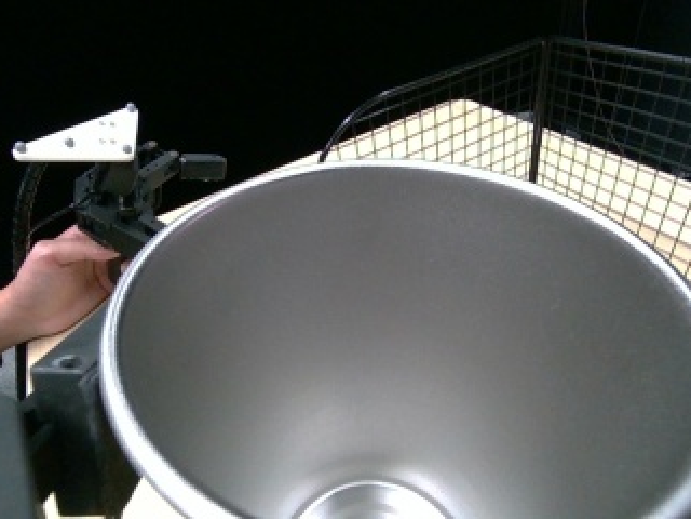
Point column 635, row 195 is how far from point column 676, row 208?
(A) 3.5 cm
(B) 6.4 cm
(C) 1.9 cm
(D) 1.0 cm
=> (A) 3.5 cm
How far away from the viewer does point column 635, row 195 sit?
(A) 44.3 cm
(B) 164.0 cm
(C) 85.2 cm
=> (A) 44.3 cm
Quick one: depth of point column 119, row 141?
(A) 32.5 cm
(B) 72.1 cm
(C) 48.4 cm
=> (A) 32.5 cm
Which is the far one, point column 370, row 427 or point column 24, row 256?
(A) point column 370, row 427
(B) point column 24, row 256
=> (B) point column 24, row 256
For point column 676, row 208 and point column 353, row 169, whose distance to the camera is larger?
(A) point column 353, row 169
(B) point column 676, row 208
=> (B) point column 676, row 208
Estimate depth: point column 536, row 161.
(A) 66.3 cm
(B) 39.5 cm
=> (B) 39.5 cm
